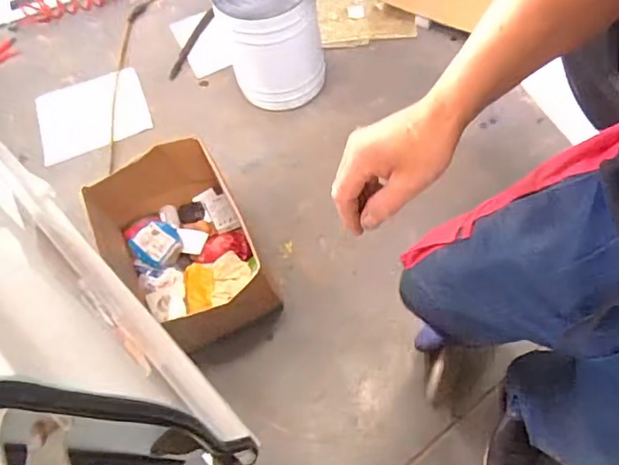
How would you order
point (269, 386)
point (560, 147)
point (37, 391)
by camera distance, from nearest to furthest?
point (37, 391) < point (269, 386) < point (560, 147)

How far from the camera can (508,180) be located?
1679mm

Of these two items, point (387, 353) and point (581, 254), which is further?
point (387, 353)

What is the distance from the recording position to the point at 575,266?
0.512m

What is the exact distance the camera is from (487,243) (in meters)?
0.611

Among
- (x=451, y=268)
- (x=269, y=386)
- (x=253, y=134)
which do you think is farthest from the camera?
(x=253, y=134)

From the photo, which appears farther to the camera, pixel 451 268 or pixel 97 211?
pixel 97 211

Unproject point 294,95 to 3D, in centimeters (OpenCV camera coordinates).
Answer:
(-4.7, -44.7, 166.7)

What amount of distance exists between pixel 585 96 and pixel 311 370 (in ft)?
2.864

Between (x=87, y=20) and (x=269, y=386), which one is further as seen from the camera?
(x=87, y=20)

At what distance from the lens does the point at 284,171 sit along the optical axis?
60.63 inches

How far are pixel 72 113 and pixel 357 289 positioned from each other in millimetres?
1167

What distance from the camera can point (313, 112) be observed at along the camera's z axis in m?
1.657

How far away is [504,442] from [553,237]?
0.776 meters

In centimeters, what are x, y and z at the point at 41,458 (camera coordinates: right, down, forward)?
(-17.8, 15.0, 36.4)

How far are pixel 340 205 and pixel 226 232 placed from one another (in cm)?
107.6

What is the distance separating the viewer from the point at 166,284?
1422mm

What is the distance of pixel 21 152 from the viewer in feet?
5.730

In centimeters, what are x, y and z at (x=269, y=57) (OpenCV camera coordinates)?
(-11.8, -51.8, 151.6)

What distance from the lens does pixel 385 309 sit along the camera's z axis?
4.329 ft

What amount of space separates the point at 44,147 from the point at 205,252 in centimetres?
70.3

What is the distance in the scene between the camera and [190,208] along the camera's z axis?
155.0 centimetres

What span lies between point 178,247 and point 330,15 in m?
1.083
